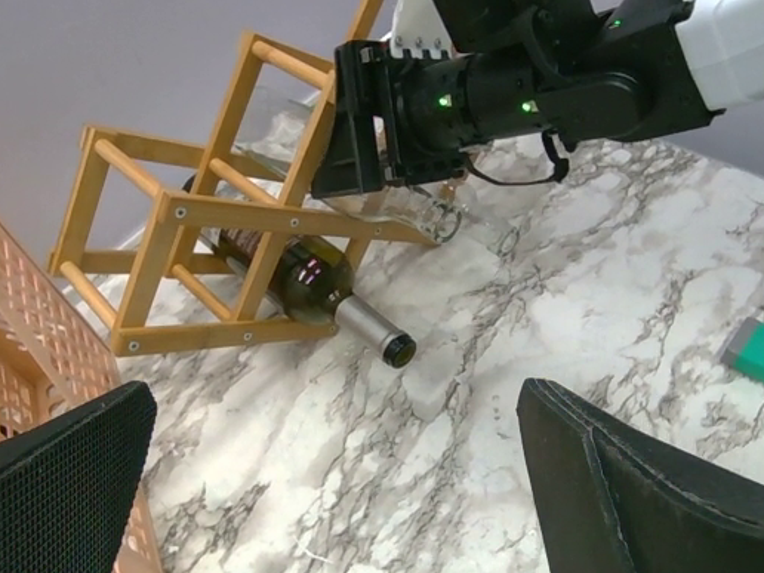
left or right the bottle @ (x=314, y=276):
Left
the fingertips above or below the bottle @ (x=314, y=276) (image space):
Below
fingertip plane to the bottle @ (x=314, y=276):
29.2 cm
